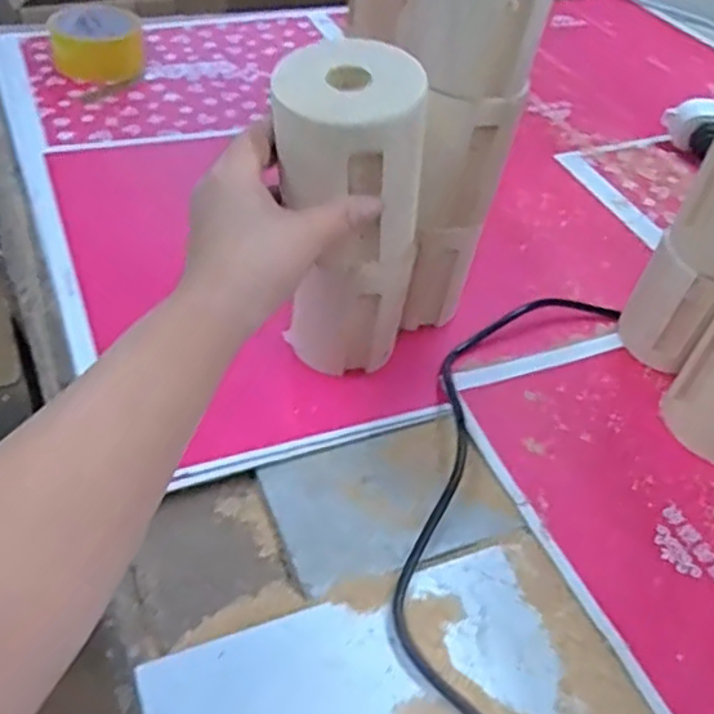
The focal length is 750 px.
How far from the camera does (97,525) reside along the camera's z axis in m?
0.285

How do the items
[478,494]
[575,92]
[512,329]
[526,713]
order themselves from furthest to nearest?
1. [575,92]
2. [512,329]
3. [478,494]
4. [526,713]

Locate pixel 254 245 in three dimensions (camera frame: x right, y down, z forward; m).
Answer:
(-0.048, -0.052, 0.348)

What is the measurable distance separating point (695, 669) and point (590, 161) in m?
0.548

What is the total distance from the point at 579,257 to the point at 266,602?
0.436 metres

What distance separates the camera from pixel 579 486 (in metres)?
0.513

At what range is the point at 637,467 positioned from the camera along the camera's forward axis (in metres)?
0.532

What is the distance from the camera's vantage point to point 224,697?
39.0 cm

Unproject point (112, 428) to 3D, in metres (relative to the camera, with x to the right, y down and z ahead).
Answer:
(-0.098, 0.029, 0.300)

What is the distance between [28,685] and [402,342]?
14.73 inches

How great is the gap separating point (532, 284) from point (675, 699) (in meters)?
0.356

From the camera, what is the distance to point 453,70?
45.0 cm

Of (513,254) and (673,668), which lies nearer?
(673,668)

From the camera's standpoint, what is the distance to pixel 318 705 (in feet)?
1.301

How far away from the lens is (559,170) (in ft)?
2.609

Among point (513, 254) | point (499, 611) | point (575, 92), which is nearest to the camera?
point (499, 611)

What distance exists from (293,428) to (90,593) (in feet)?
0.813

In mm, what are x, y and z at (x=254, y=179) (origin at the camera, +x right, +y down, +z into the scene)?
(-50, -87, 366)

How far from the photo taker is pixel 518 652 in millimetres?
429

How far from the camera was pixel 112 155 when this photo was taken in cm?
76.7

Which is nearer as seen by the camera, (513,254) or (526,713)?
(526,713)

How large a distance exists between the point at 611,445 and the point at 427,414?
0.445ft

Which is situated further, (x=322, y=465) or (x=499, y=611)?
(x=322, y=465)
